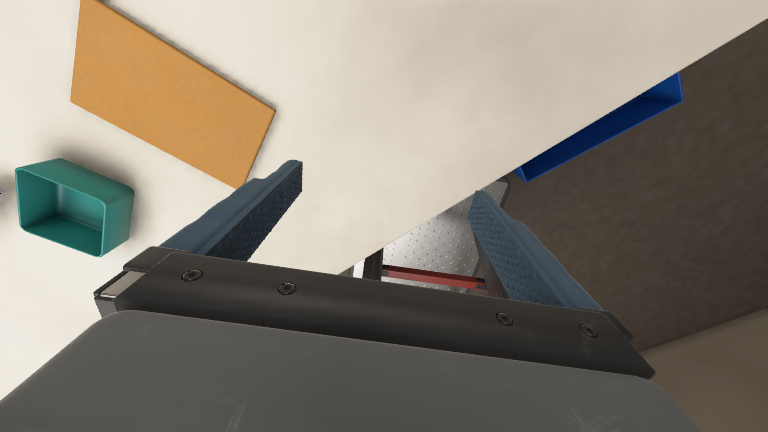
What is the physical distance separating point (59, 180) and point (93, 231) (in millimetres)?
108

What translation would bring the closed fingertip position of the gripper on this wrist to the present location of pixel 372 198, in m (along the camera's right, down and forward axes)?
(-0.020, -0.006, 0.192)

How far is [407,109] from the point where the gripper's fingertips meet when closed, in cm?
18.0

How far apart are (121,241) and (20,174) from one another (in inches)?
5.10

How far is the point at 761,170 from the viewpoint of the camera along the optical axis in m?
1.133

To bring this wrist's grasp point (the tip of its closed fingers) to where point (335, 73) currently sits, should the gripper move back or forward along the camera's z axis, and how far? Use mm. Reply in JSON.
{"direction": "forward", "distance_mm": 119}

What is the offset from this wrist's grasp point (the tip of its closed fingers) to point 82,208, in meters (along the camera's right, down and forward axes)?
(-0.456, 0.008, 0.203)

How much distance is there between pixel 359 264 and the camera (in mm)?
1146

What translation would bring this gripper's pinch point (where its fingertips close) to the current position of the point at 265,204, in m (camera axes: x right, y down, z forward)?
(-0.064, 0.013, -0.067)

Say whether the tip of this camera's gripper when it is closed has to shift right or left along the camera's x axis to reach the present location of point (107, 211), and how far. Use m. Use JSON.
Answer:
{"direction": "left", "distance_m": 0.369}

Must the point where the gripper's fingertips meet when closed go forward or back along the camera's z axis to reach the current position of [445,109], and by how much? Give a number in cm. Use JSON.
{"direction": "forward", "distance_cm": 13.6}

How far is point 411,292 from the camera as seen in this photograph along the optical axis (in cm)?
7.7

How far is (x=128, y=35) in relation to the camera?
12.02 inches

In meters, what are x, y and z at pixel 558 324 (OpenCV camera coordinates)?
(0.048, 0.030, 0.076)

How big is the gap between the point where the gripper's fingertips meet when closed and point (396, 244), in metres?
0.902

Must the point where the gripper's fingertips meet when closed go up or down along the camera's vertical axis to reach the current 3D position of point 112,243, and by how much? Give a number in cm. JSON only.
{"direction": "down", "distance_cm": 5.9}

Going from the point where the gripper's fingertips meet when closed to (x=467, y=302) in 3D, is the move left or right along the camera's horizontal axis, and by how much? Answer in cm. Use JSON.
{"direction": "right", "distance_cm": 2.1}

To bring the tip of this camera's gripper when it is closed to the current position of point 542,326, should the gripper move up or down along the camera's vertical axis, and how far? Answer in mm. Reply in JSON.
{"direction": "down", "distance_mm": 49}

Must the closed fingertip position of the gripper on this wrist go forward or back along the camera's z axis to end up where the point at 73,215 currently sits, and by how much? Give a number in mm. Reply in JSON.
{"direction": "forward", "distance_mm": 209}

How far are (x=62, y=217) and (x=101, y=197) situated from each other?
0.135 metres
